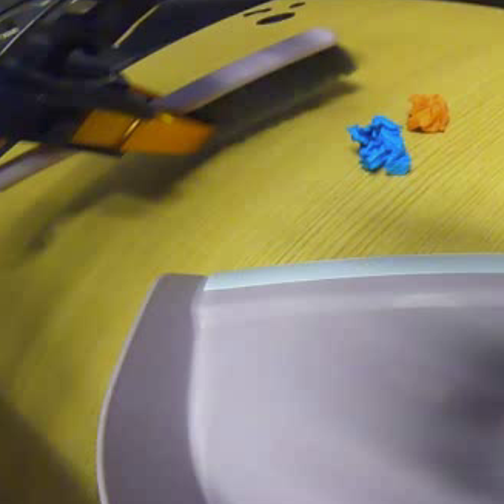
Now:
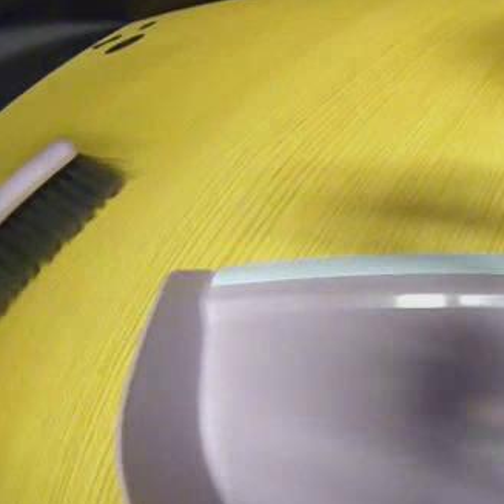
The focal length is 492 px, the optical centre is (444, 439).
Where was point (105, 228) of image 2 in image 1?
[215, 198]
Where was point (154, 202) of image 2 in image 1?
[269, 184]
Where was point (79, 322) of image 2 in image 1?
hidden
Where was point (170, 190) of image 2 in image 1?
[285, 175]
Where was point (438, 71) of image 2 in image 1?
out of view
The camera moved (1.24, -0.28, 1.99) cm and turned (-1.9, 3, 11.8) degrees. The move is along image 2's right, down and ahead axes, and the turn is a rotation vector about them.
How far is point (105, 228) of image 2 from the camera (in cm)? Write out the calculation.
Match in image 1: (215, 198)
Lens distortion: too large to triangulate
Estimated depth ≈ 20.8 cm
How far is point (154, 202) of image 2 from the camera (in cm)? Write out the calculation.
Match in image 1: (269, 184)
Lens distortion: too large to triangulate
Estimated depth ≈ 21.2 cm
